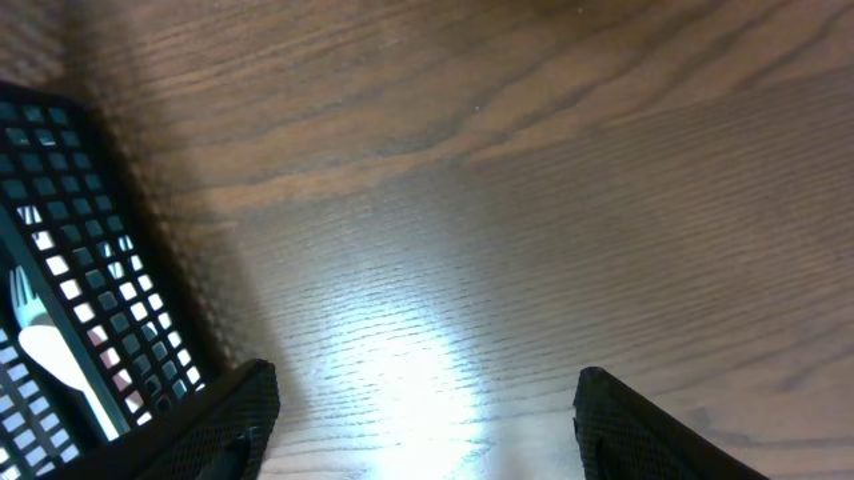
### For the black basket at <84, 252>, what's the left/right correction for the gripper (mm)? Use signs: + is right.
-169

### How far does the hand have to reach forward to get level with the black basket at <84, 252> (mm)?
118

